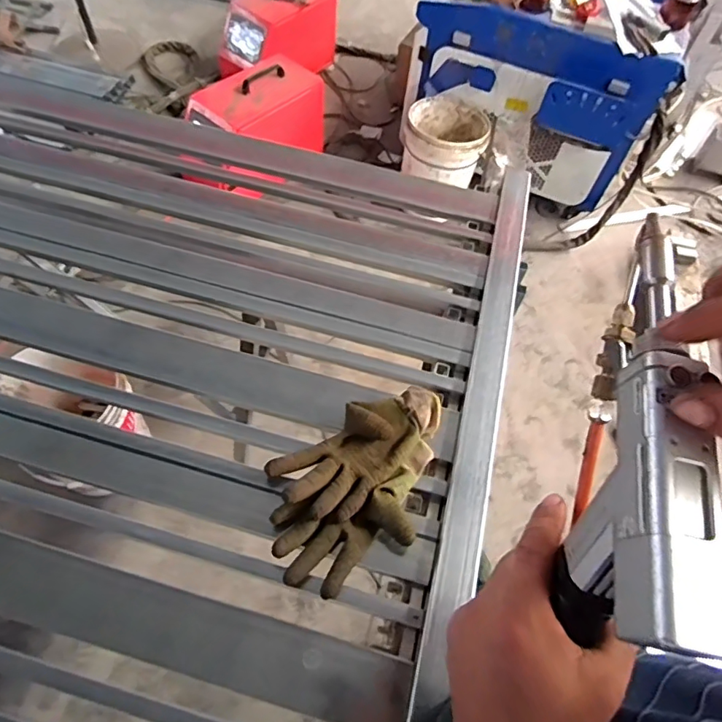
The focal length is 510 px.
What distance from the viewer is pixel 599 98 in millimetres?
1680

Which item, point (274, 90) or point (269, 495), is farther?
point (274, 90)

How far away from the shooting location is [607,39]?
1.597 metres

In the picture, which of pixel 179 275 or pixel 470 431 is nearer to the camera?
pixel 470 431

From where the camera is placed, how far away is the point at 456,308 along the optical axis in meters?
0.845

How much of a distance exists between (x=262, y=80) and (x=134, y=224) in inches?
50.28

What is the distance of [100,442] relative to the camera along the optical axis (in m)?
0.675

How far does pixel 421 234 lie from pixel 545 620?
739 millimetres

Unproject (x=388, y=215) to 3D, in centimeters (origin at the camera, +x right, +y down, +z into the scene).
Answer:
(5.0, -26.7, 94.5)

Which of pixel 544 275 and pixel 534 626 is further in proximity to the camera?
pixel 544 275

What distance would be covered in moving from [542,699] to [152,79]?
279.5 centimetres

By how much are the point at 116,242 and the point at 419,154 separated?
4.134ft

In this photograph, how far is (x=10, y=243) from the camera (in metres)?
0.855

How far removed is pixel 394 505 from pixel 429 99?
1762 mm

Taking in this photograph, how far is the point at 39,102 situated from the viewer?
1.068 m

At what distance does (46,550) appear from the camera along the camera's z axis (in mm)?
606

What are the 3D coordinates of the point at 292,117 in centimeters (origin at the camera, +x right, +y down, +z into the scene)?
(-25.8, -91.5, 193.1)

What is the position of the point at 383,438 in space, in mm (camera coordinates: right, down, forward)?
(28, 99, 655)

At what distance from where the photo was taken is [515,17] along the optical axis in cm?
166.1

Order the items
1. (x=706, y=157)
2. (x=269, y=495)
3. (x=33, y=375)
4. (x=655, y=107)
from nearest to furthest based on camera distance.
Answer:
(x=269, y=495) < (x=33, y=375) < (x=655, y=107) < (x=706, y=157)

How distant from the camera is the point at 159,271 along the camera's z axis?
831 millimetres

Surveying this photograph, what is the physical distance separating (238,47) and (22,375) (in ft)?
6.807

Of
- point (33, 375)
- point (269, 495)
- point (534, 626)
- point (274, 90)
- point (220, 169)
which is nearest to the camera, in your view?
point (534, 626)
